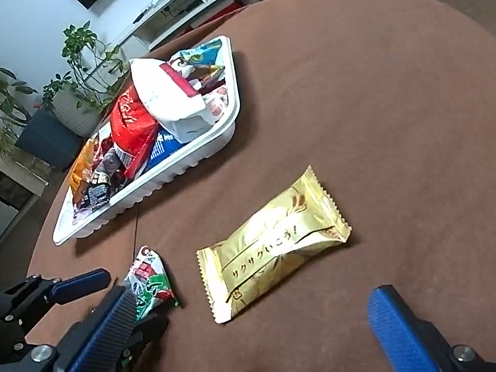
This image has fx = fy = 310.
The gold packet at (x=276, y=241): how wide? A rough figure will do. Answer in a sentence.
The gold packet at (x=276, y=241) has a width of 4 cm.
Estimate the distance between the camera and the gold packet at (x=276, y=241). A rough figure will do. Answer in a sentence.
The estimated depth of the gold packet at (x=276, y=241) from the camera is 16 cm.
